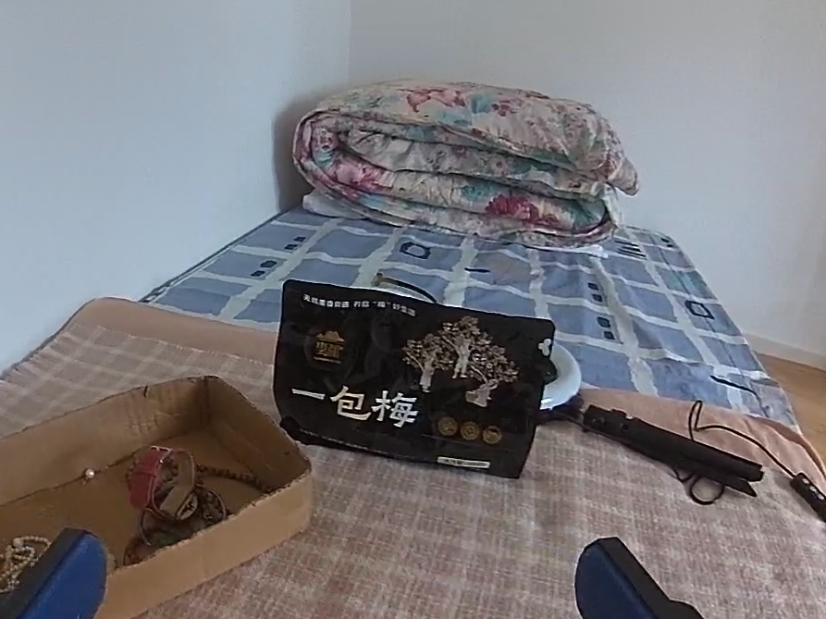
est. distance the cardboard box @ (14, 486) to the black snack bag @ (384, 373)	33.6 centimeters
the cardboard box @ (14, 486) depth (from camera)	41.9 centimeters
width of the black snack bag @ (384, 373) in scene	14.4 centimeters
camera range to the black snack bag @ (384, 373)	49.6 centimeters
